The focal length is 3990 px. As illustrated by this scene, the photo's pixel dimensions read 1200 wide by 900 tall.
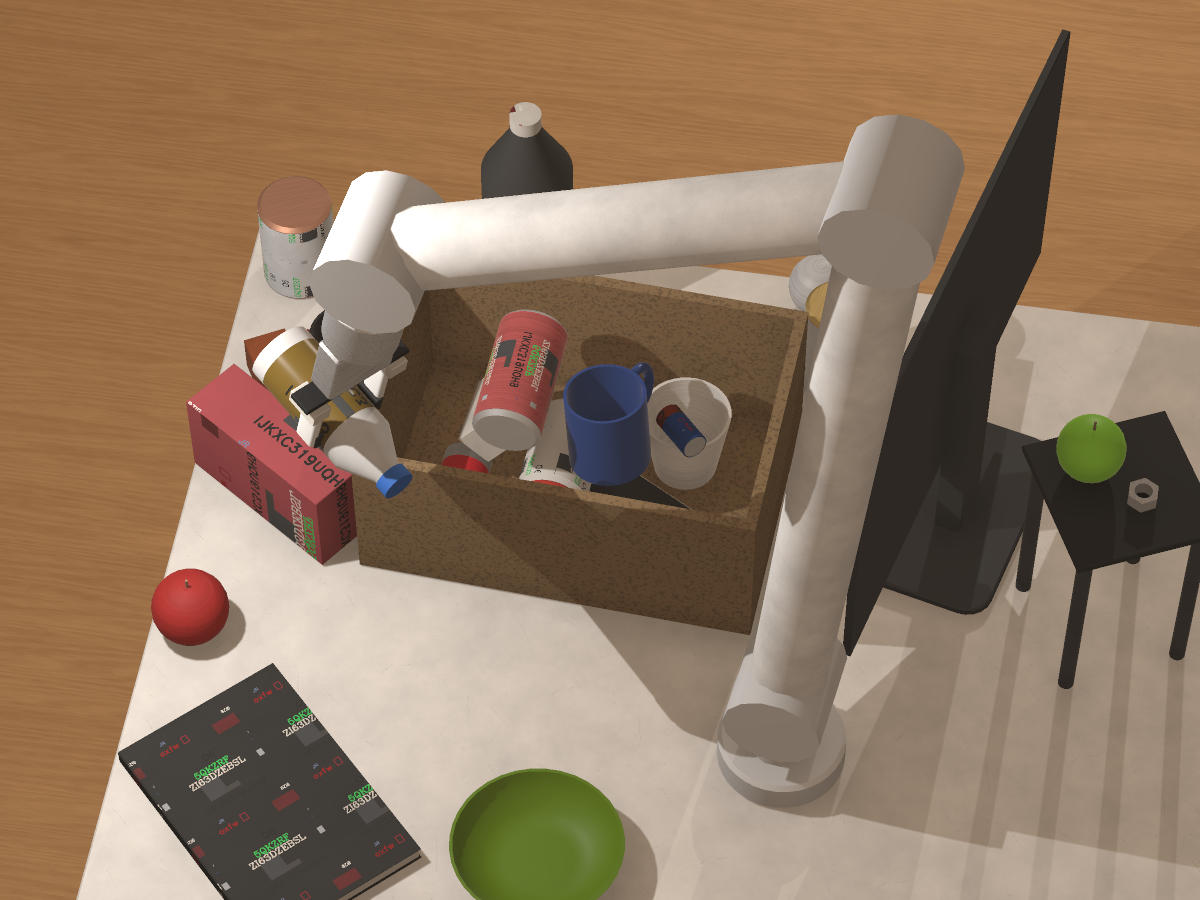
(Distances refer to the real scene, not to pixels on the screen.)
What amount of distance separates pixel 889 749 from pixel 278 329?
2.524 ft

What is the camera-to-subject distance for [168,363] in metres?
4.89

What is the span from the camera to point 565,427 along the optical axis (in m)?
3.81

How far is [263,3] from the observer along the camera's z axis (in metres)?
5.25

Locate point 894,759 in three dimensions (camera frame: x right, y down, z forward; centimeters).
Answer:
(27.2, 28.5, 367.6)

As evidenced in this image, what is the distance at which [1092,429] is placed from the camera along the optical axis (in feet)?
11.70

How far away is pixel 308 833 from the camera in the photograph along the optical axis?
3613 millimetres

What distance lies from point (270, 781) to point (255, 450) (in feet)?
1.07

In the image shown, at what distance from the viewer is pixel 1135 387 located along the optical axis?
393.3cm

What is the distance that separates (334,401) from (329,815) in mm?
420

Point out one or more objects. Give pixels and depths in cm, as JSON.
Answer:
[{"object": "bottle", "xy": [347, 421], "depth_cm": 342.7}, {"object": "book", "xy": [268, 798], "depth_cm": 363.5}]

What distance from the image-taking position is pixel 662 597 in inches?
147.15

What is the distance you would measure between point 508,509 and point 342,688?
0.23m

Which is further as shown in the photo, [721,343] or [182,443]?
[182,443]

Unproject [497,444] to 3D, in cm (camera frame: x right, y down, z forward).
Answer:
(-9.6, -0.5, 373.7)

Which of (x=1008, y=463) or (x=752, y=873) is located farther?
(x=1008, y=463)

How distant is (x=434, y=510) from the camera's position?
370.6 centimetres

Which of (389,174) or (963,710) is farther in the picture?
(963,710)
